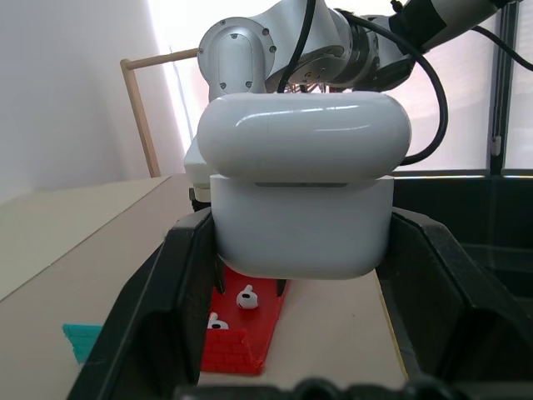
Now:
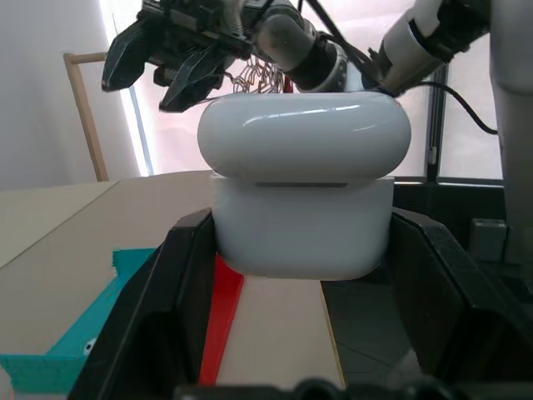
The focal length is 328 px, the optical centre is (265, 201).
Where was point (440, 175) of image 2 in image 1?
[505, 167]
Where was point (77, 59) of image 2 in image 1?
[132, 65]
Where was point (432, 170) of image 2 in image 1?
[496, 162]
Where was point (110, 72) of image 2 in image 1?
moved
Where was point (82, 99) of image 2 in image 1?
[137, 100]
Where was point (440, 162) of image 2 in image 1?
[506, 153]
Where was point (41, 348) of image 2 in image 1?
[99, 323]
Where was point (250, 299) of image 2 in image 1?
[300, 284]
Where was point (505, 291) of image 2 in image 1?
on the gripper
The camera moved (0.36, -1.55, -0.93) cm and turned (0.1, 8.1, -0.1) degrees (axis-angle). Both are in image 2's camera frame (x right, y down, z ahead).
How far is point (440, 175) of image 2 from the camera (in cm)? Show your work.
Match in image 1: (505, 167)
Lens distortion: too large to triangulate
Depth by eye ≈ 115.9 cm
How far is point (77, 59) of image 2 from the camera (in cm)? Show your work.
Match in image 1: (132, 65)
Lens distortion: small
Corrected for the turn = (132, 65) rotated by (-0.1, -8.1, 0.1) degrees = (75, 56)
Disparity in y = 56 - 59 = -3 px, too small to triangulate
Depth by eye ≈ 105.4 cm
